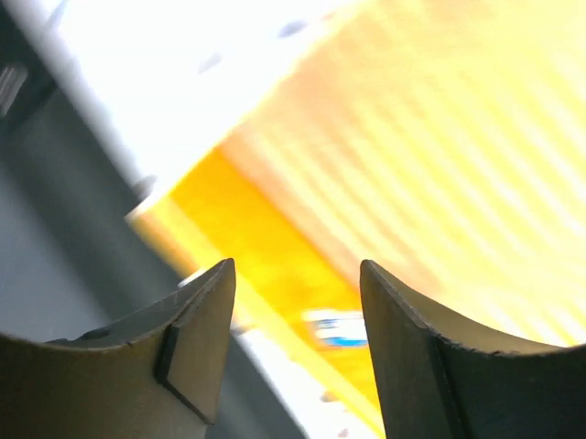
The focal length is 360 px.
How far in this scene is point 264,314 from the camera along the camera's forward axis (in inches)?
11.37

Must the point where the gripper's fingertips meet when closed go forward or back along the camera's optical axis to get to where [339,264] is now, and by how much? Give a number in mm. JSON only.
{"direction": "forward", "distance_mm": 113}

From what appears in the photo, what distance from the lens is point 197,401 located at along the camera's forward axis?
0.10 meters

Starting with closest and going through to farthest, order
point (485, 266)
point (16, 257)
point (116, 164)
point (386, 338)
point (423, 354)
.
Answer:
point (423, 354) → point (386, 338) → point (485, 266) → point (116, 164) → point (16, 257)

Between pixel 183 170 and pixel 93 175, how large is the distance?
0.07 meters

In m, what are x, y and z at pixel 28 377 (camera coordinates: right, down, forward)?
(-0.031, 0.018, 0.041)

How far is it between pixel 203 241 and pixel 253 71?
0.422ft

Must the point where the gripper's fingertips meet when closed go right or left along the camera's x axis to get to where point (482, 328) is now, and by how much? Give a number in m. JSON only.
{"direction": "right", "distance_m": 0.042}

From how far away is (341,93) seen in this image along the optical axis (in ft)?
0.74

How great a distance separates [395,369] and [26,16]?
32.0cm

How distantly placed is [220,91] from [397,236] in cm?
15.5

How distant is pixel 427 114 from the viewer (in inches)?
8.64

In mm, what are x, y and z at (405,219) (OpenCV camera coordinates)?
(71, -3, 242)

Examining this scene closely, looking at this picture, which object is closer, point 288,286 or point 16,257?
point 288,286

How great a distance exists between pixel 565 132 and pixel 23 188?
0.39m

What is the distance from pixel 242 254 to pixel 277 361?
99 mm

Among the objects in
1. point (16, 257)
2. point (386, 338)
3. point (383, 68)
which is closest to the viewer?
point (386, 338)

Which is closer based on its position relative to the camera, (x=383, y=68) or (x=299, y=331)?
(x=383, y=68)

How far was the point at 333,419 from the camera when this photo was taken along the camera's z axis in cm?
31.1

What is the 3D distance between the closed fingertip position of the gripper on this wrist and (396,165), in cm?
11.9

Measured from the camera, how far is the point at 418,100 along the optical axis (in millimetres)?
218

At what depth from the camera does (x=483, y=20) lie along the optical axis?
0.20 m

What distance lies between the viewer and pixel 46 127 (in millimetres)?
270

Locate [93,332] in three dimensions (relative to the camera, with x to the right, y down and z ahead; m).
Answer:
(-0.044, 0.023, 0.076)

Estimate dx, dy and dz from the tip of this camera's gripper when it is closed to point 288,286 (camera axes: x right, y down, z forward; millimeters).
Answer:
(-7, 29, 127)

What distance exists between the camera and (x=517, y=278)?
0.24m
